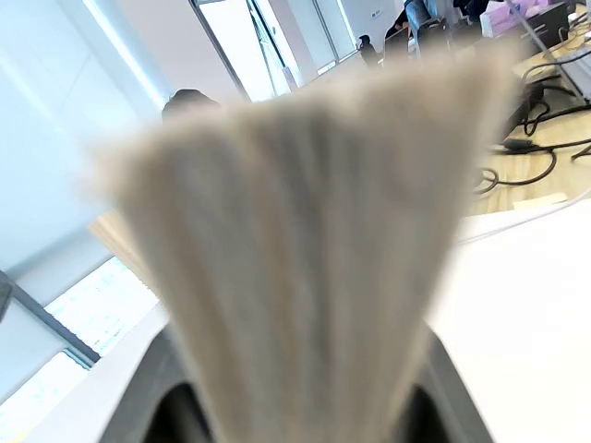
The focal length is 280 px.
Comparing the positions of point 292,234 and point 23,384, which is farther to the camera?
point 23,384

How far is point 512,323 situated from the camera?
234 millimetres

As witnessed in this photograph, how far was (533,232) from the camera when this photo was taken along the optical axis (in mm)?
295

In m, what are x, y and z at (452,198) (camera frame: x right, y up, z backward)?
(0.026, 0.006, -0.046)

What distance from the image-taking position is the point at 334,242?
0.049 m

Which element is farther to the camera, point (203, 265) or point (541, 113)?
point (541, 113)

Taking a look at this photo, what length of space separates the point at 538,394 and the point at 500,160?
385mm

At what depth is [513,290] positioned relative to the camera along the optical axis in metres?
0.257

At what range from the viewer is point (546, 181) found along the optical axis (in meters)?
0.359

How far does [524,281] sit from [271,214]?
0.998ft

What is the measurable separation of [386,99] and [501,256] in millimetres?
323

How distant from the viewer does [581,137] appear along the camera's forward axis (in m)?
0.392

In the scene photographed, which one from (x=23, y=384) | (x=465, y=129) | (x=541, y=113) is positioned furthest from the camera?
(x=23, y=384)

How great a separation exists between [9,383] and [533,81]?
6.261 ft

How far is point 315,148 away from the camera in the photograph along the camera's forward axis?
45 millimetres

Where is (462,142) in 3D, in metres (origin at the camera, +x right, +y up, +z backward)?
(0.026, 0.015, -0.044)

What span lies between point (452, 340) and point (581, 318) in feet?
0.304

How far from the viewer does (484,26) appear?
2.833 ft

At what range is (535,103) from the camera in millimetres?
533

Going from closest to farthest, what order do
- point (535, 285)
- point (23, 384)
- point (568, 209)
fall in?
point (535, 285)
point (568, 209)
point (23, 384)

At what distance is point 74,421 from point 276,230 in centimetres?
57.9

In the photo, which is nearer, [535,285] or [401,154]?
[401,154]

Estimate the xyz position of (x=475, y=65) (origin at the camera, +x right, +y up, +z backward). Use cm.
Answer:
(2.4, 2.3, -3.8)
